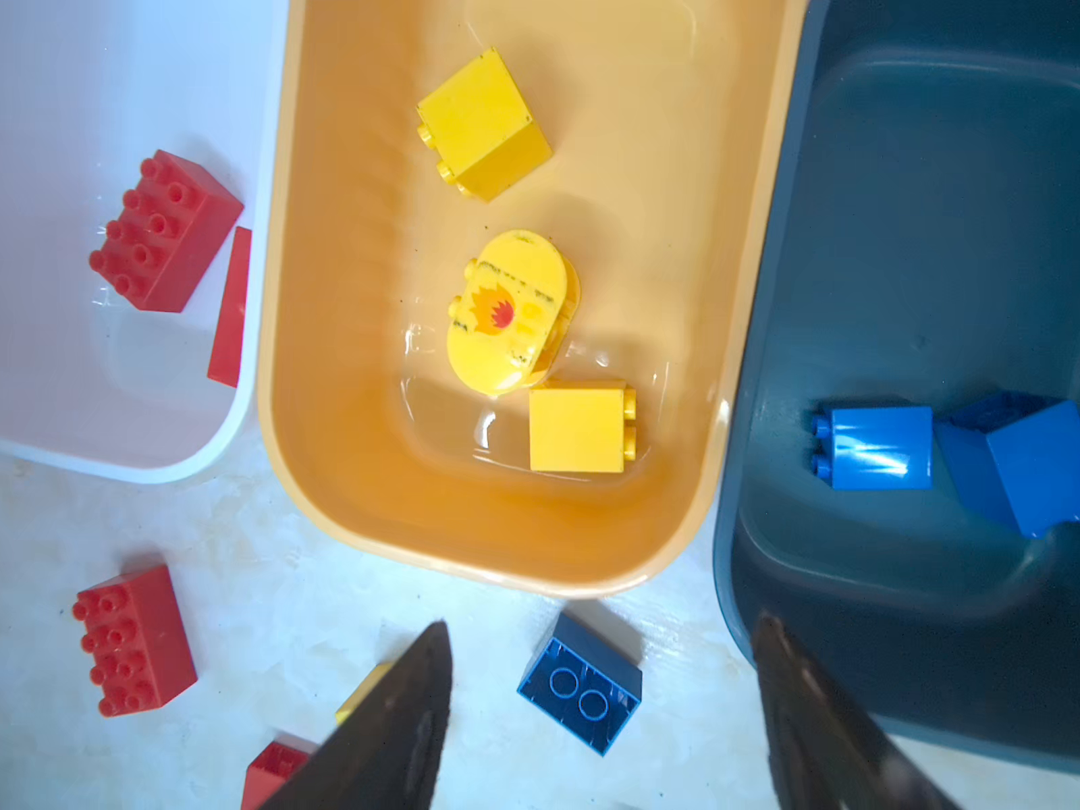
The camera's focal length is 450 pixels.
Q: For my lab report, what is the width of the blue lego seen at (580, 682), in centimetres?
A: 4.8 centimeters
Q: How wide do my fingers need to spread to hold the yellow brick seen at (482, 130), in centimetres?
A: 3.9 centimeters
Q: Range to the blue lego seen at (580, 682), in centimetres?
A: 20.6 centimeters
